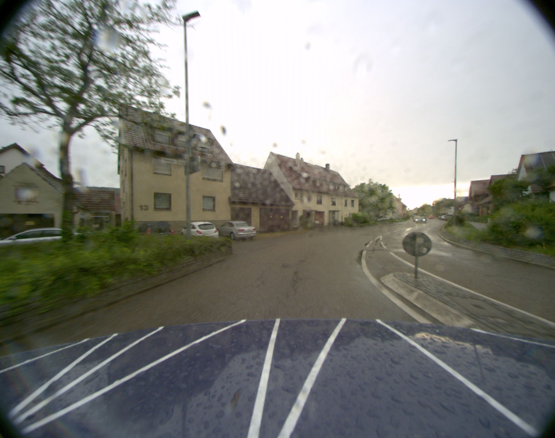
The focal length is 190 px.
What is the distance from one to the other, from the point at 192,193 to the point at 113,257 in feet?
42.9

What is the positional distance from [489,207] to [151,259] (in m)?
56.3

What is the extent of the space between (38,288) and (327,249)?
9891 millimetres

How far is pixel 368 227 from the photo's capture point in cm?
3013

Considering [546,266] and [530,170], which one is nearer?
[546,266]

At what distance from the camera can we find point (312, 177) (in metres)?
29.0

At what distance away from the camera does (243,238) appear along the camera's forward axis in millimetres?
14831

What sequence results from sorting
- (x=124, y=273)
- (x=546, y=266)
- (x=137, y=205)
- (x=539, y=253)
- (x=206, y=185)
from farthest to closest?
(x=206, y=185)
(x=137, y=205)
(x=539, y=253)
(x=546, y=266)
(x=124, y=273)

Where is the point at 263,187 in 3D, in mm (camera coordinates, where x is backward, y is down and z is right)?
(-23976, -4141, -1924)

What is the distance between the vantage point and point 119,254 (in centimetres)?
490

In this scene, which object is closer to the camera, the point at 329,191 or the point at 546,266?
the point at 546,266

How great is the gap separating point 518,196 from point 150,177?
35.5 meters

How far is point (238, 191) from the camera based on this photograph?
20860 millimetres

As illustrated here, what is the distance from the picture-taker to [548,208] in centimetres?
1482

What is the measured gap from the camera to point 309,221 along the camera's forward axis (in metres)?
27.9

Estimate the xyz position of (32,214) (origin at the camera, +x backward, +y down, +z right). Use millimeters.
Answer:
(-11286, -375, -14256)

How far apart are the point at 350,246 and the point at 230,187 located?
12786 mm

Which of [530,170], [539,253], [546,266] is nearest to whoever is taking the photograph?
[546,266]

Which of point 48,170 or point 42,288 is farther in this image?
point 48,170

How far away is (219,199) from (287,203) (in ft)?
29.0

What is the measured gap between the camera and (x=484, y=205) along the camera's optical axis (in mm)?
42933

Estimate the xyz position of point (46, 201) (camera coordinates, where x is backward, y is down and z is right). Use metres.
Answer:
(-11.60, -1.16, -13.82)

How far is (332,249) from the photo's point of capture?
35.2 ft
